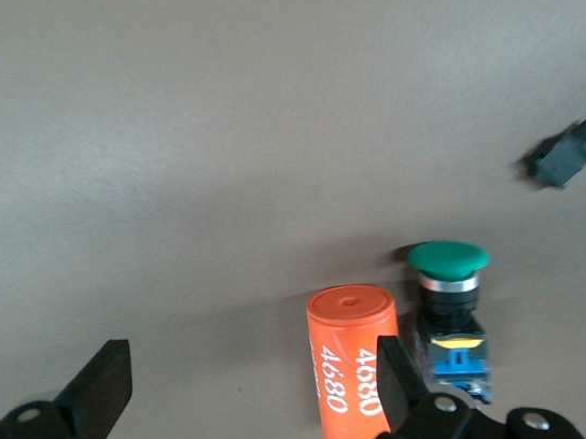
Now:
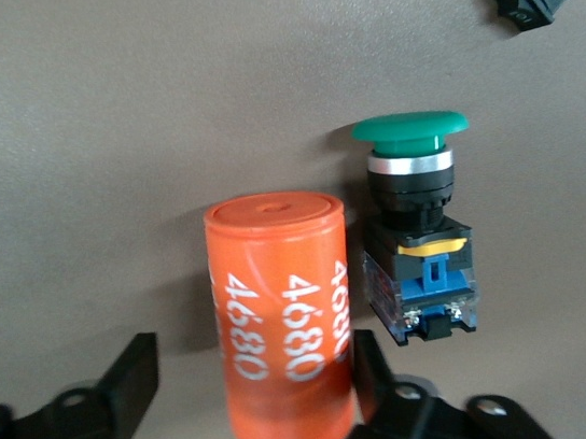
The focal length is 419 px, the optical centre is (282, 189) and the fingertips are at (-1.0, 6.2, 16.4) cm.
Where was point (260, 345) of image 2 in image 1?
[342, 390]
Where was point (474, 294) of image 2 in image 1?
[487, 378]
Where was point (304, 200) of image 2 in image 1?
[370, 296]
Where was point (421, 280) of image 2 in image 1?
[449, 362]
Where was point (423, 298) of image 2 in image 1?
[450, 375]
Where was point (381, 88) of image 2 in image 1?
[435, 224]
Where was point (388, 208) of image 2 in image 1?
[429, 310]
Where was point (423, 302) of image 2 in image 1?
[450, 378]
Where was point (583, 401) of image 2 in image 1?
out of view
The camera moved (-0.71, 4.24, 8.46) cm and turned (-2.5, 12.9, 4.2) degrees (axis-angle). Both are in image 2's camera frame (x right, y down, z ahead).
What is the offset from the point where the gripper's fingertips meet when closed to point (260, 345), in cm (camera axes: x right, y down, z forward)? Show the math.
In image 1: (342, 390)
Lens distortion: small, but the parallax is too slight for a reliable depth
Depth ≈ 12.8 cm
Right of the camera = (x − centre x) × depth ÷ focal length = (260 − 282) × 12.8 ÷ 419 = -0.7 cm
Down from the camera = (y − centre y) × depth ÷ focal length = (345 − 189) × 12.8 ÷ 419 = 4.8 cm
From the fingertips = (right, down, depth) − fingertips = (-0.7, 4.8, 12.8) − (-1.0, 6.2, 16.4) = (0.3, -1.4, -3.6) cm
Would closing now pinch that exact spot? maybe
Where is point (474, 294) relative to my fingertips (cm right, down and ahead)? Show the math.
In image 1: (487, 378)
Lens distortion: small
With the camera's turn undone = (487, 378) rotated by (2.5, -12.9, -4.2) degrees = (389, 332)
Disparity in x = 389 − 474 = -85 px
Pixels from centre = 389 − 282 = 107 px
Depth = (focal length × move right − pixels from centre × move ahead) ÷ disparity = (419 × (-0.71) − 107 × 8.46) ÷ (-85) = (-297.49 − 905.22) ÷ (-85) = -1202.71 ÷ (-85) = 14.1 cm
Right of the camera = (x − centre x) × depth ÷ focal length = (474 − 282) × 14.1 ÷ 419 = 6.5 cm
Down from the camera = (y − centre y) × depth ÷ focal length = (294 − 189) × 14.1 ÷ 419 = 3.5 cm
From the fingertips = (right, down, depth) − fingertips = (6.5, 3.5, 14.1) − (-1.0, 6.2, 16.4) = (7.5, -2.7, -2.3) cm
Would closing now pinch that exact spot? no
